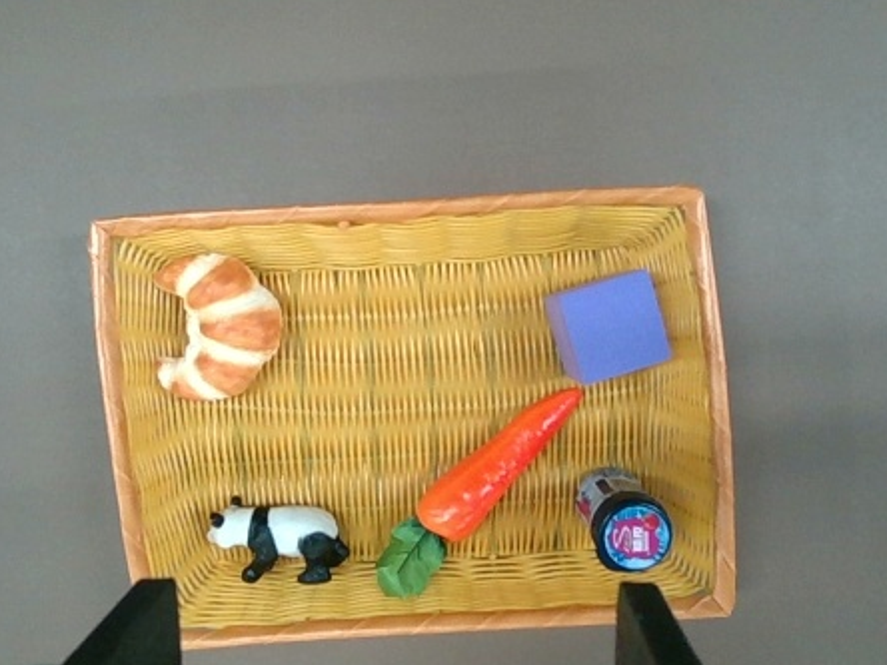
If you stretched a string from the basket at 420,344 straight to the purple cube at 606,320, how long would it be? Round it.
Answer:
14 cm.
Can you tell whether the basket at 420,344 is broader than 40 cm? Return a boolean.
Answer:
False
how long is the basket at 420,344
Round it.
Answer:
40 cm.
